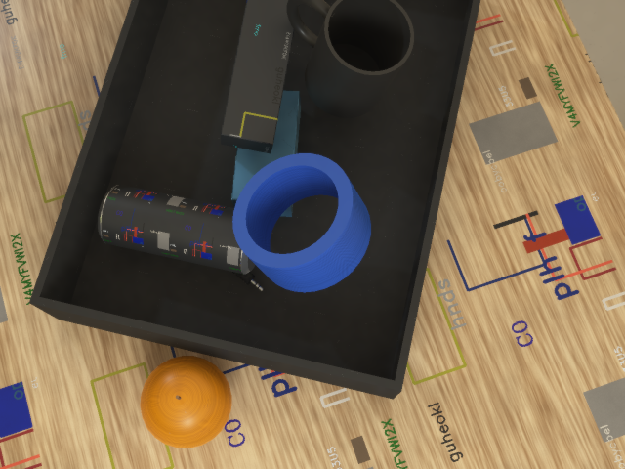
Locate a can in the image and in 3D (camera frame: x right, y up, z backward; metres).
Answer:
(171, 228), at (-0.117, 0.005, -0.666)

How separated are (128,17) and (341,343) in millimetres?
341

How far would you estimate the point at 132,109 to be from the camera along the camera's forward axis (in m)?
0.757

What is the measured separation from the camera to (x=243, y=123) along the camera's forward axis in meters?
0.668

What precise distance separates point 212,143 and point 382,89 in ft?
0.595

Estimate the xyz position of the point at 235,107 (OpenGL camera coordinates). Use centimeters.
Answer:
(-6.4, 10.5, -66.9)

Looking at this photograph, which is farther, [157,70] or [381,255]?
[157,70]

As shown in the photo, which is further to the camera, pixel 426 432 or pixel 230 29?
pixel 230 29

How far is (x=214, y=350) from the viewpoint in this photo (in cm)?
64.7

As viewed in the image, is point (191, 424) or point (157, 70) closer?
point (191, 424)

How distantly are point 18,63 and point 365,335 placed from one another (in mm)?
424

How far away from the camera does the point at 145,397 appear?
632 millimetres

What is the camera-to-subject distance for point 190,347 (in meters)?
0.668

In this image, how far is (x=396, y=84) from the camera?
2.505 ft

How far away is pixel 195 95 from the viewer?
2.502 feet

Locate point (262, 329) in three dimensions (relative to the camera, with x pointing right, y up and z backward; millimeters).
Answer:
(-44, -83, -700)

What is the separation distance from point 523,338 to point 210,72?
38.0 cm

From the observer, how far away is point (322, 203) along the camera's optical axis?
0.731 metres
